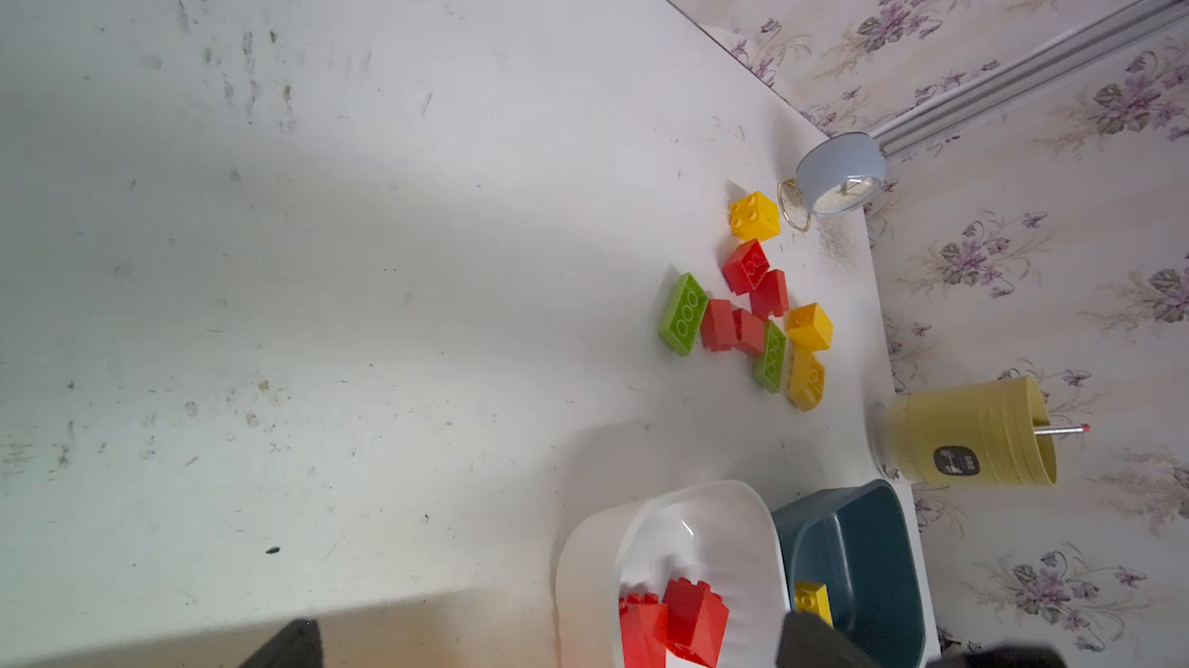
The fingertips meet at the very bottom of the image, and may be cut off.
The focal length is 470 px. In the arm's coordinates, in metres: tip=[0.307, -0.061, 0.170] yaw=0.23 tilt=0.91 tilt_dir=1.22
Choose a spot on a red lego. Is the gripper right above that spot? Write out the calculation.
Red lego: at (698, 613)
Going straight down, the gripper lands at: (350, 566)
Error right in the picture ≈ 0.218 m
Error up in the picture ≈ -0.040 m
Picture right, in the arm's axes = (cos(yaw), sin(yaw)) = (cos(0.23), sin(0.23)) = (0.974, 0.228)
Picture up, in the arm's axes = (-sin(yaw), cos(yaw)) = (-0.228, 0.974)
Move = error right × picture right + error up × picture up = 0.218 × (0.974, 0.228) + (-0.040) × (-0.228, 0.974) = (0.221, 0.011) m
Target = tip + move = (0.307, -0.061) + (0.221, 0.011) = (0.528, -0.050) m
Length of the move = √(0.221² + 0.011²) = 0.221 m
Lined up (within 0.02 m)? 0.221 ≥ 0.02, so no
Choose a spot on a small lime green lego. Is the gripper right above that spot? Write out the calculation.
Small lime green lego: at (679, 326)
Going straight down, the gripper lands at: (350, 566)
Error right in the picture ≈ 0.243 m
Error up in the picture ≈ 0.161 m
Picture right, in the arm's axes = (cos(yaw), sin(yaw)) = (cos(0.23), sin(0.23)) = (0.974, 0.228)
Picture up, in the arm's axes = (-sin(yaw), cos(yaw)) = (-0.228, 0.974)
Move = error right × picture right + error up × picture up = 0.243 × (0.974, 0.228) + 0.161 × (-0.228, 0.974) = (0.200, 0.212) m
Target = tip + move = (0.307, -0.061) + (0.200, 0.212) = (0.507, 0.151) m
Length of the move = √(0.200² + 0.212²) = 0.291 m
Lined up (within 0.02 m)? 0.291 ≥ 0.02, so no
